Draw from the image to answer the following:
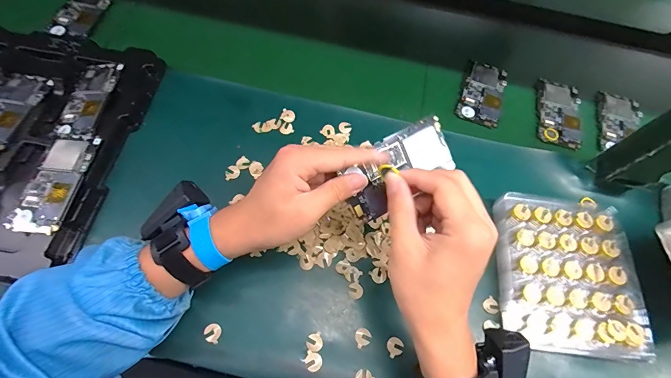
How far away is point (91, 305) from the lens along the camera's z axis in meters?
0.28

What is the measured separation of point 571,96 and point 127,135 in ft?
2.18

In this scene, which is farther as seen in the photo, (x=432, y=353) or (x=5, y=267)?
(x=5, y=267)

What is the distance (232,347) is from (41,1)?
59.2 cm

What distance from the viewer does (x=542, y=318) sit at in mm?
360

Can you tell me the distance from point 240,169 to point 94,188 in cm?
16.5

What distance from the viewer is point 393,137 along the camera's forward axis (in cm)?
34.0

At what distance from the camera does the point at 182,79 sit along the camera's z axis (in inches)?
18.88

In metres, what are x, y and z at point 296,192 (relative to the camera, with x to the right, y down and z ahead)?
(-0.034, 0.003, 0.292)

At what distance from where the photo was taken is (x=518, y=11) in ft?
2.15

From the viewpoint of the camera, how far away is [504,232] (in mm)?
404

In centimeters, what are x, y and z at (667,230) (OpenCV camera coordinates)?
(35.2, 4.4, 35.8)

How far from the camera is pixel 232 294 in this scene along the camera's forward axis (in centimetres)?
38.1

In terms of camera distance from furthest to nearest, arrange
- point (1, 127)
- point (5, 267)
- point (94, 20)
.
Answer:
point (94, 20)
point (1, 127)
point (5, 267)

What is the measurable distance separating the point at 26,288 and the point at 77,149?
180 mm

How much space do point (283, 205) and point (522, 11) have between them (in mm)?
653

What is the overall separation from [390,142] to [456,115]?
0.23m

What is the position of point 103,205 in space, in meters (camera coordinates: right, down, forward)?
(-0.279, 0.020, 0.407)

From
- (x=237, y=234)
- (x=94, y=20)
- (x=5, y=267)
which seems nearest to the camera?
(x=237, y=234)

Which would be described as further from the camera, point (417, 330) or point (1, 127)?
point (1, 127)

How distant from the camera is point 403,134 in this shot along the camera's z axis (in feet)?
1.13

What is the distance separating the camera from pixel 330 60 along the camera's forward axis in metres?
0.56
